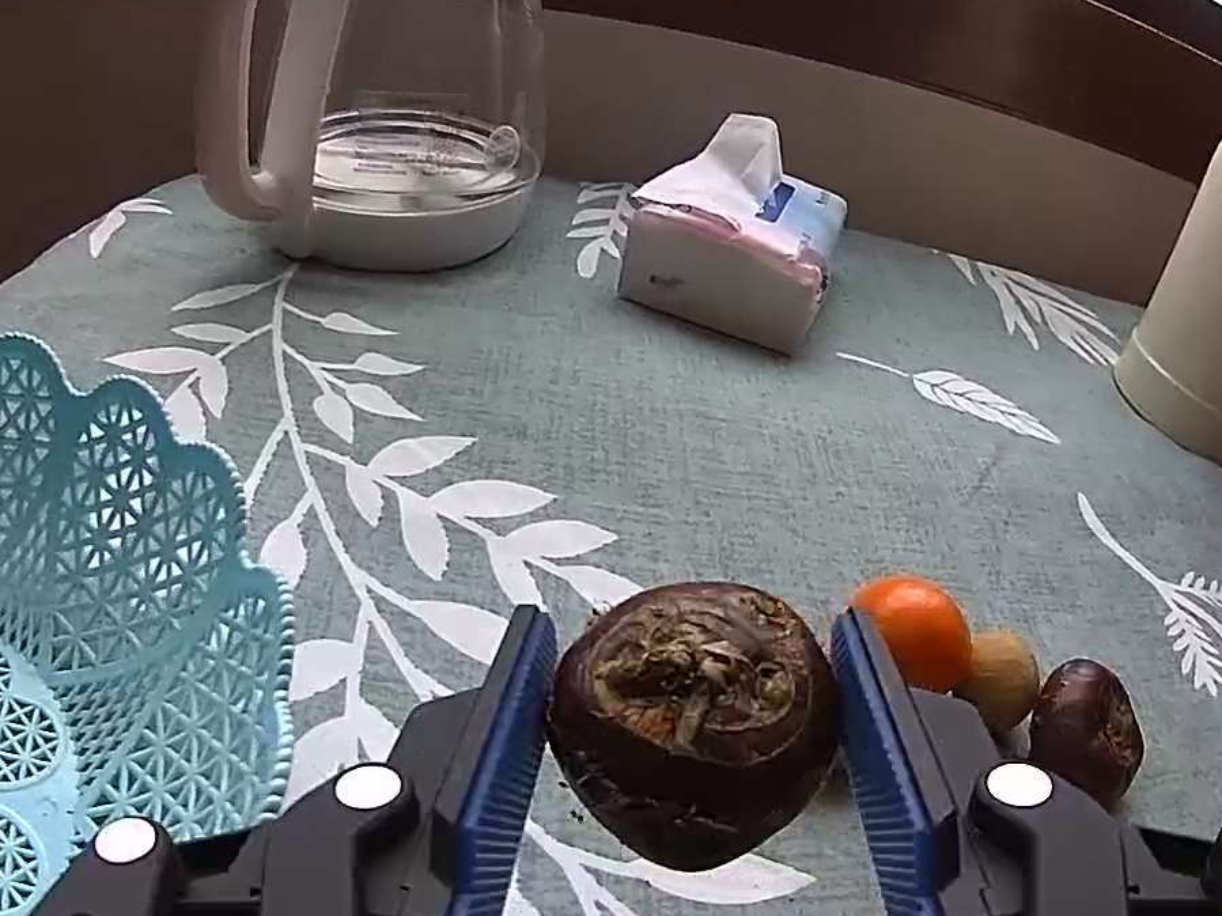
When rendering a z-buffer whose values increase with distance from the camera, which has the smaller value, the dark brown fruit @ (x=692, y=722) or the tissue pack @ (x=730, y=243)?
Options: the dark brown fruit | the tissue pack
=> the dark brown fruit
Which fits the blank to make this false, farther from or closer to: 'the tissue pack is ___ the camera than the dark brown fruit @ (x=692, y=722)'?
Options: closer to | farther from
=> closer to
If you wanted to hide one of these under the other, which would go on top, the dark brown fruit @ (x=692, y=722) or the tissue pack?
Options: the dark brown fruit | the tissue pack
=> the tissue pack
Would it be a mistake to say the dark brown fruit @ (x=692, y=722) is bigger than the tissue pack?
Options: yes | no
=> yes
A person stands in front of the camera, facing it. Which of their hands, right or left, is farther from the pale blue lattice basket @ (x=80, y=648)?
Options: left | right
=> left
